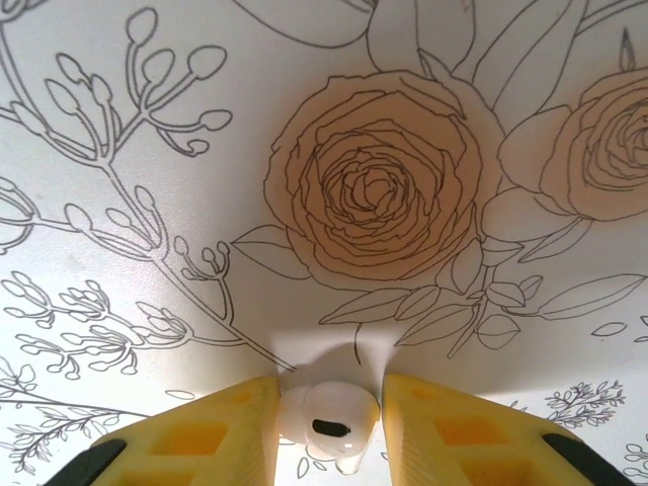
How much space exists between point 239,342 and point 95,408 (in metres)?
0.045

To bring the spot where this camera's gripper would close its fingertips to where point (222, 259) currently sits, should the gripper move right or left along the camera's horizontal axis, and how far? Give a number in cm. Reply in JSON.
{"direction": "left", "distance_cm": 2.1}

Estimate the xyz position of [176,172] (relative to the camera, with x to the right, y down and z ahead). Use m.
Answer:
(-0.025, -0.012, 0.067)

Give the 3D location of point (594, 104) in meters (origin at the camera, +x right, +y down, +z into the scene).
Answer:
(0.041, -0.021, 0.060)

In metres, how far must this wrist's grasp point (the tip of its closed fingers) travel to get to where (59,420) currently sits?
0.070

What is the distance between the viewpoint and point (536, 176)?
0.066 metres

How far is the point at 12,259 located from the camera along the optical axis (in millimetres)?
76

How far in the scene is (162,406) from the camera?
3.79 inches

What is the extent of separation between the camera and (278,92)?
60mm

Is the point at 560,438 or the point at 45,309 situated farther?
the point at 45,309

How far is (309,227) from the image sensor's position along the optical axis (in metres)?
0.072

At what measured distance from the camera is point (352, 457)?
0.100 metres

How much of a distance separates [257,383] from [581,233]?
7.1 centimetres

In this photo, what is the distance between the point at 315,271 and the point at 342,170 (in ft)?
0.068

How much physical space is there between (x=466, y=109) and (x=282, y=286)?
0.045 meters

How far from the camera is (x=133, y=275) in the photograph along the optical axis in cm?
7.7

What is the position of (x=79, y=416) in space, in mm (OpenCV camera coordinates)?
(-63, 44, 99)

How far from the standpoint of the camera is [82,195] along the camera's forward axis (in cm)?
6.9

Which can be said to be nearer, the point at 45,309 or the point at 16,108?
the point at 16,108

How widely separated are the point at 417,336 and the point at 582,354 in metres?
0.038

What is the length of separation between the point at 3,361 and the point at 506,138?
0.377 ft

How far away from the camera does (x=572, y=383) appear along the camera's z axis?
0.091 m

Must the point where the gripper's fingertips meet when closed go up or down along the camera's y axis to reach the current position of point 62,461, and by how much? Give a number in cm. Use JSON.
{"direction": "down", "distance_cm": 2.5}

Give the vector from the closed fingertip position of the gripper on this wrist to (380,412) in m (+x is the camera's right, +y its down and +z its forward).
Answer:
(0.012, 0.005, 0.001)
